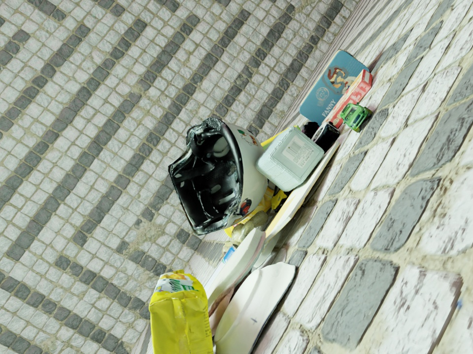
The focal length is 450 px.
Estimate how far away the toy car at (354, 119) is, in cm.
75.5
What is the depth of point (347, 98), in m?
0.923
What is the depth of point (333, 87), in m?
0.993
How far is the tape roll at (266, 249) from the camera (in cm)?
82.1
